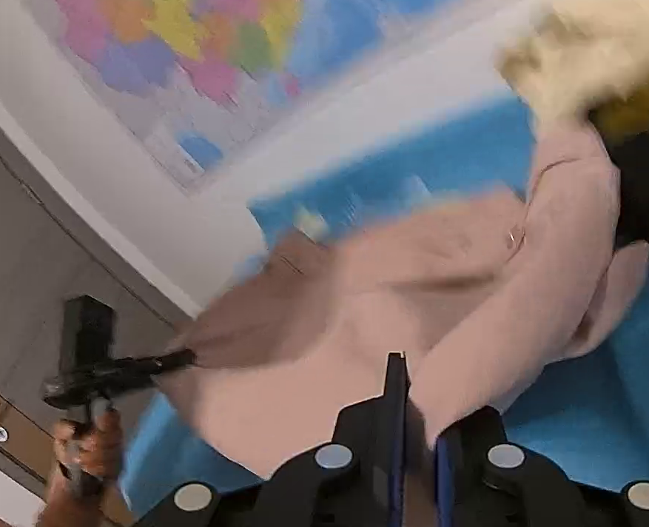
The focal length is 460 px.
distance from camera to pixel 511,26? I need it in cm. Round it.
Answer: Pixel 511,26 sits about 35 centimeters away.
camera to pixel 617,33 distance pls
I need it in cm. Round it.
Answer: Roughly 20 centimeters from the viewpoint.
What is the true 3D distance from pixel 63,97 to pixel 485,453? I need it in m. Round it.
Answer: The distance is about 1.23 meters.
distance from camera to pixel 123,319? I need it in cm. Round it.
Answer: The camera is 157 centimeters from pixel 123,319.
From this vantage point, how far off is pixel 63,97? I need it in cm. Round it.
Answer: Estimated at 97 centimeters.
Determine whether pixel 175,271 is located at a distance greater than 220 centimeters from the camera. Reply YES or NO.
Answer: NO
